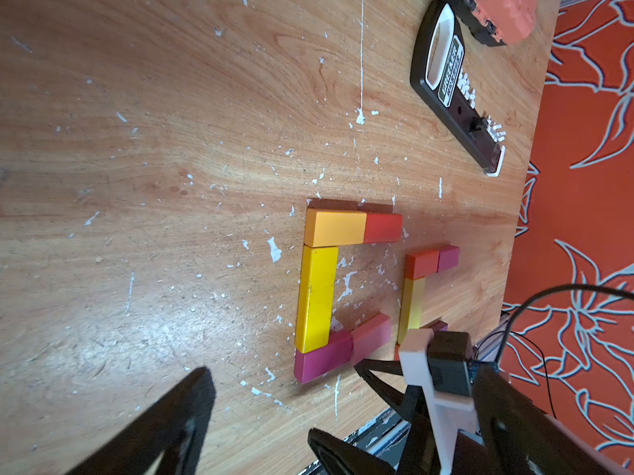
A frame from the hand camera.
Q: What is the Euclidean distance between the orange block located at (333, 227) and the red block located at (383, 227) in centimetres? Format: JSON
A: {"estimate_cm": 6.7}
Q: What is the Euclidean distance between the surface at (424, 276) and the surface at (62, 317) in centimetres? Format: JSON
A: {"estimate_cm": 33.8}
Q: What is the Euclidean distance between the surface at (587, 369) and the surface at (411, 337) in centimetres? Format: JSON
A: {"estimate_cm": 68.1}
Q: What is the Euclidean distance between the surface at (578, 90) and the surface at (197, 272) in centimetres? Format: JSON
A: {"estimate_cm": 82.4}
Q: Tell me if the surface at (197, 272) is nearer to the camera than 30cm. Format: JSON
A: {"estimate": true}
